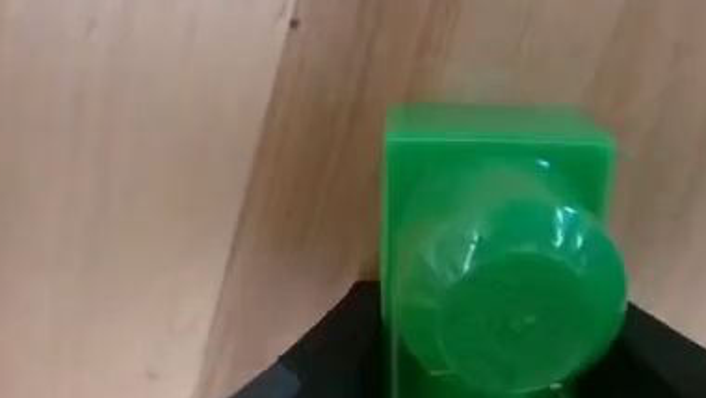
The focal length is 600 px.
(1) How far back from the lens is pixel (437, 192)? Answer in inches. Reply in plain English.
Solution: 3.0 inches.
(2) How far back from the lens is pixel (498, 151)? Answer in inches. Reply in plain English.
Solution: 3.1 inches.
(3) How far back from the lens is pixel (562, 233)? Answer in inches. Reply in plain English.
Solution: 2.6 inches.
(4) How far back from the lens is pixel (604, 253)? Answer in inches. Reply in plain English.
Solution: 2.7 inches.
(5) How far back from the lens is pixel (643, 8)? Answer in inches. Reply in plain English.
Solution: 3.4 inches.
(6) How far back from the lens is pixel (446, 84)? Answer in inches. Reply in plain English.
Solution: 3.6 inches.
